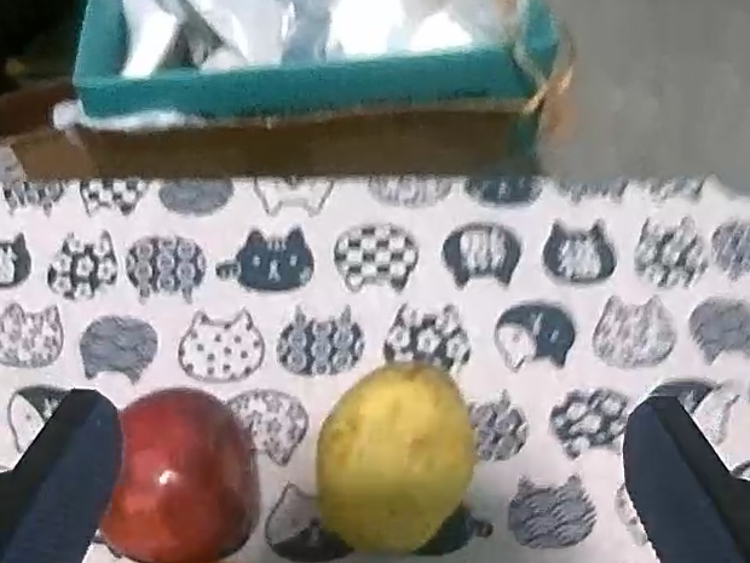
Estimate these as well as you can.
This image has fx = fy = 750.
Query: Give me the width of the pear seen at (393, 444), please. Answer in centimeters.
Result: 6.1 cm.
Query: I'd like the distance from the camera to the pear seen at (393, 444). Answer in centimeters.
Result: 27.1 cm.
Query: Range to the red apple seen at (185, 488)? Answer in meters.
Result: 0.258 m.
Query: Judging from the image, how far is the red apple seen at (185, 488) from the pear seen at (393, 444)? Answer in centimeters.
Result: 8.0 cm.
